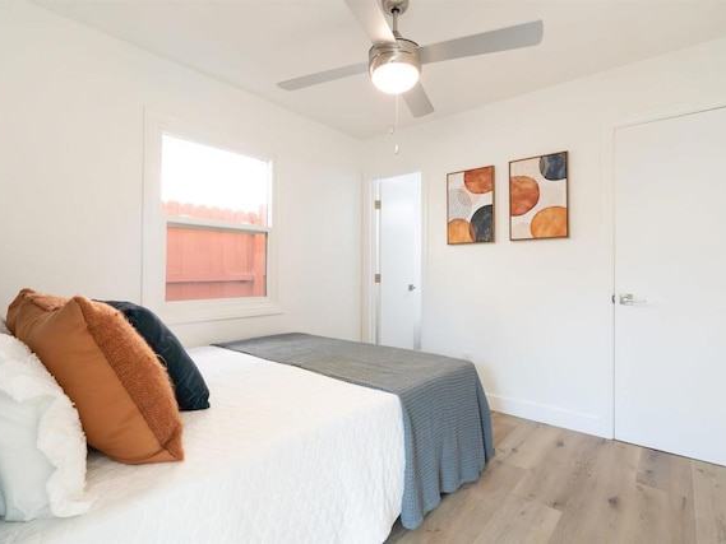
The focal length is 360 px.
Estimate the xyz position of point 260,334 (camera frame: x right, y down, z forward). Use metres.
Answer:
(-0.86, 0.53, 3.07)

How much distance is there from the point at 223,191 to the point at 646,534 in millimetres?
3255

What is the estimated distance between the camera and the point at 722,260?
2.09 m

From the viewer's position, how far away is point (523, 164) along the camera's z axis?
2.82m

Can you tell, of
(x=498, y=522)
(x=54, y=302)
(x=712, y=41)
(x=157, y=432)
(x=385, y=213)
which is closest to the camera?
(x=157, y=432)

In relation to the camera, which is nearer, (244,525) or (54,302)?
(244,525)

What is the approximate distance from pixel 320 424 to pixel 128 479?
583 mm

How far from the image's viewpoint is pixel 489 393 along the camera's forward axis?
9.94 feet

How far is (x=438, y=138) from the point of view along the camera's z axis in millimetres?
3339

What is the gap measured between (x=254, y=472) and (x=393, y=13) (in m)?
2.11

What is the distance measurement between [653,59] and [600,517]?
2.75 m

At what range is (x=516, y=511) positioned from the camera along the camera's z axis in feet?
5.64

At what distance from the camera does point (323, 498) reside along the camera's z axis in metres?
1.26

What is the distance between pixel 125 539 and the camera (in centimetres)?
85

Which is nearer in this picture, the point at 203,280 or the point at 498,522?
the point at 498,522

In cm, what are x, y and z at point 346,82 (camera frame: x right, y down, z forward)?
(-12, -142, 270)

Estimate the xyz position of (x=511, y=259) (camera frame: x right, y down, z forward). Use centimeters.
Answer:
(122, -11, 292)

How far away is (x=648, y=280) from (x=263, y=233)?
2873mm

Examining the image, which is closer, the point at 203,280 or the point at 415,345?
the point at 203,280

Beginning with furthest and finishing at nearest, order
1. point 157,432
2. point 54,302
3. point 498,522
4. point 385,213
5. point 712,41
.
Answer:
point 385,213 > point 712,41 > point 498,522 > point 54,302 > point 157,432

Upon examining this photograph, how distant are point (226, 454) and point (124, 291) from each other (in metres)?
1.69

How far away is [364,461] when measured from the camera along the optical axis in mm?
1404

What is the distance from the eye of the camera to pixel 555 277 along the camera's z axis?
2.70 metres
